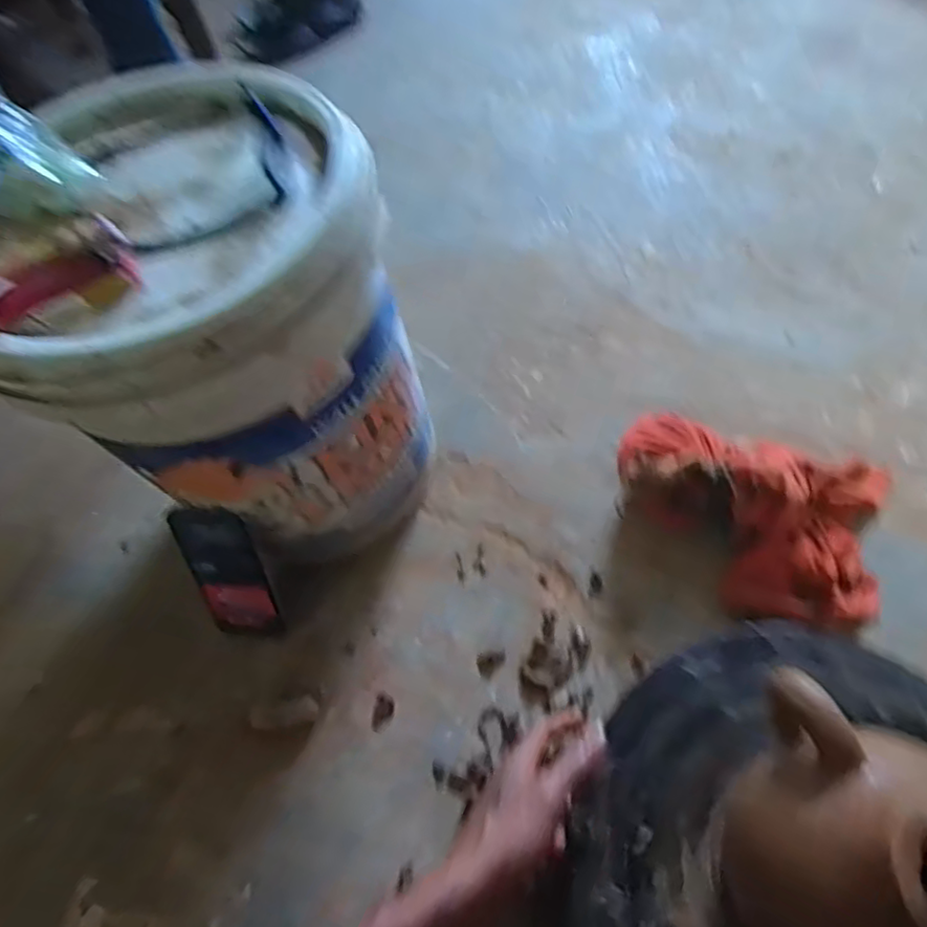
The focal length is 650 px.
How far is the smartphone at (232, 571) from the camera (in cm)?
61.9
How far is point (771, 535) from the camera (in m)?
0.608
